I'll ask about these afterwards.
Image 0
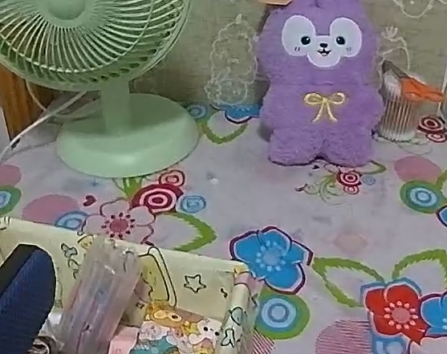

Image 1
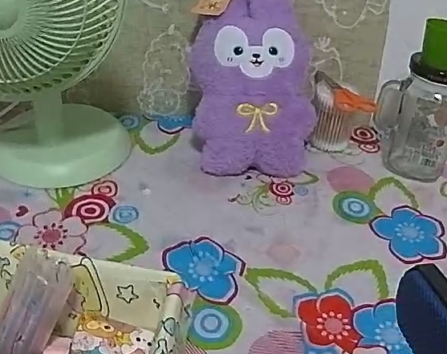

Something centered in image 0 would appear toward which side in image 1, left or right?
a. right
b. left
b
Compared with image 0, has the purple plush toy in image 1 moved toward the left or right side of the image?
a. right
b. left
b
